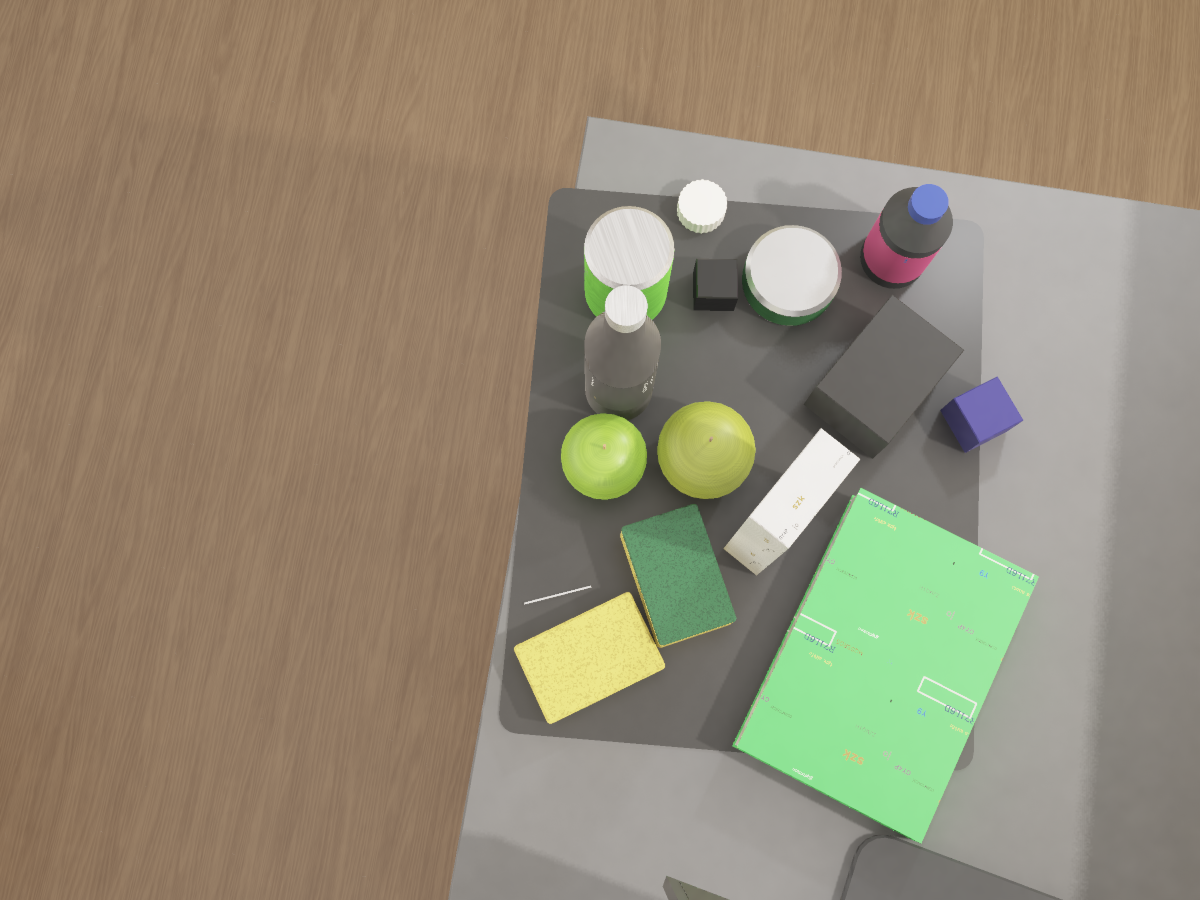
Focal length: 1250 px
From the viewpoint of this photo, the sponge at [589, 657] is 103.8 cm away.
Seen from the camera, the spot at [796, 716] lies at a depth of 102.4 cm.
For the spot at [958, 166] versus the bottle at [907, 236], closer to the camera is the bottle at [907, 236].
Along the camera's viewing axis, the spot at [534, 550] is 108.5 cm out.
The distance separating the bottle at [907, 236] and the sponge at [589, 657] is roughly 43.7 cm.
